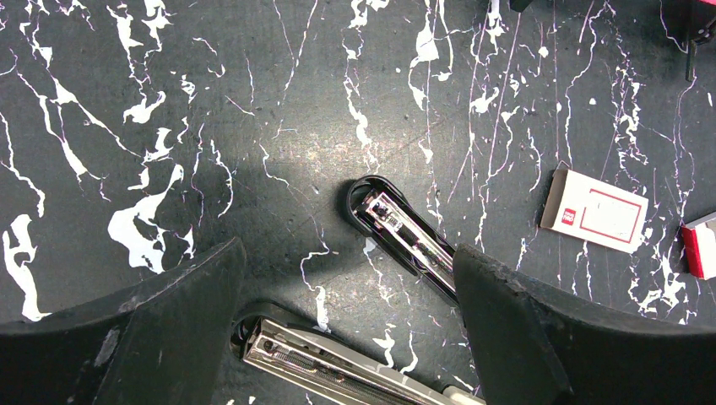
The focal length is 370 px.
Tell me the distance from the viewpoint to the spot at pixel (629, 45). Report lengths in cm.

Approximately 24.2 cm

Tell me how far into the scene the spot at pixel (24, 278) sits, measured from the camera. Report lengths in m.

Approximately 0.175 m

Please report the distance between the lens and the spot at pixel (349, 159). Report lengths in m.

Approximately 0.206 m

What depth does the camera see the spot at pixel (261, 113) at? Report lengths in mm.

Approximately 194 mm

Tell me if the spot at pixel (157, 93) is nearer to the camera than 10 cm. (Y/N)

N

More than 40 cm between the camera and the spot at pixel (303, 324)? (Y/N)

N

